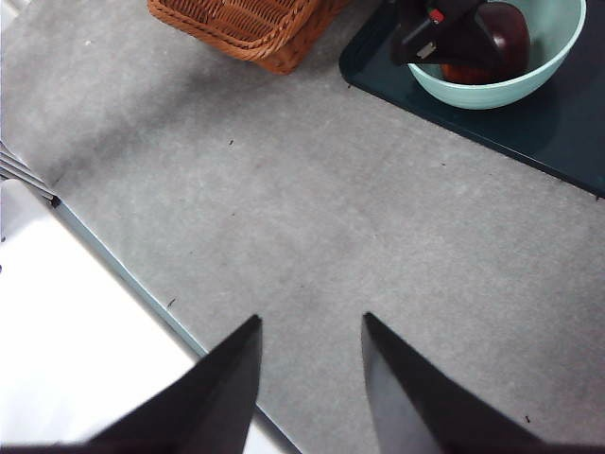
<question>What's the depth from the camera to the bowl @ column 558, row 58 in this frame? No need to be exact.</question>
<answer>That's 26 centimetres.</answer>
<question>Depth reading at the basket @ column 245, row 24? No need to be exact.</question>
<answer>I'd say 45 centimetres.</answer>
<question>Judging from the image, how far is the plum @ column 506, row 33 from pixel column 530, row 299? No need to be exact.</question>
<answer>Around 18 centimetres.</answer>
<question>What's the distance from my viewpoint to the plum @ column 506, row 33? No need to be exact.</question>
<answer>Roughly 28 centimetres from the viewpoint.</answer>
